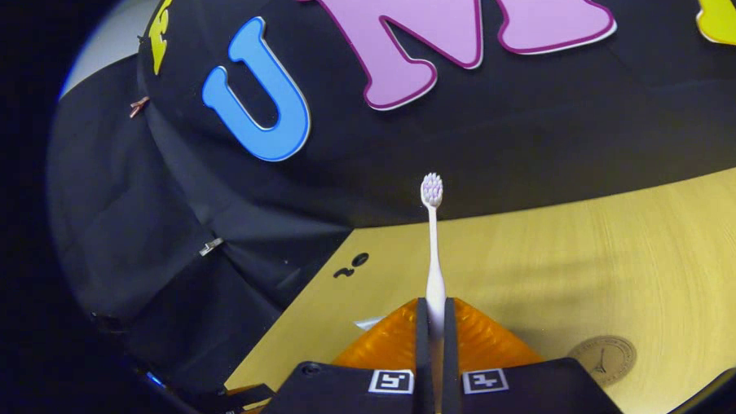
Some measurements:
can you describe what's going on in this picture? a gripper with black jaws and orange parts is holding a white toothbrush upright over a light wooden surface. behind it hangs a black cloth decorated with large colourful letters, including a blue u and a pink m. a couple of clips are visible on the dark fabric at the left.
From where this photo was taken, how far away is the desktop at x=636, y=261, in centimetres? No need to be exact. 21 cm
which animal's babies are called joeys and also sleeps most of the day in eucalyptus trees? that's the koala.
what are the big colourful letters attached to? they're on the black cloth hanging behind the table.
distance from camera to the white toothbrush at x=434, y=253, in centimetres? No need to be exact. 15 cm
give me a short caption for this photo robot gripper holding a toothbrush
